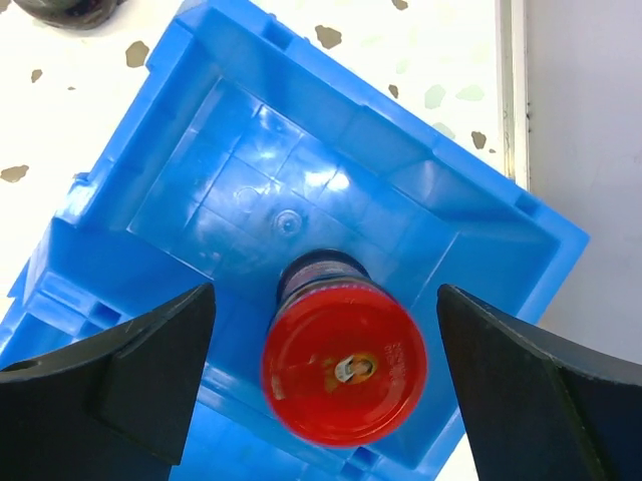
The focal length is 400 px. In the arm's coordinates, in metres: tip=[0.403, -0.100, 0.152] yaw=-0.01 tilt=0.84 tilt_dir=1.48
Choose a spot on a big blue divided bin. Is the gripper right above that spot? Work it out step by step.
Big blue divided bin: at (253, 155)
Going straight down, the gripper lands at: (325, 294)
Error right in the picture ≈ -0.040 m
Error up in the picture ≈ 0.076 m
Picture right, in the arm's axes = (cos(yaw), sin(yaw)) = (cos(-0.01), sin(-0.01)) = (1.000, -0.010)
Picture up, in the arm's axes = (-sin(yaw), cos(yaw)) = (0.010, 1.000)
Move = error right * picture right + error up * picture up = -0.040 * (1.000, -0.010) + 0.076 * (0.010, 1.000) = (-0.039, 0.076) m
New position = tip + move = (0.403, -0.100) + (-0.039, 0.076) = (0.364, -0.024) m
Distance to move = sqrt((-0.039)^2 + 0.076^2) = 0.085 m
Lined up (within 0.02 m)? 0.085 >= 0.02, so no
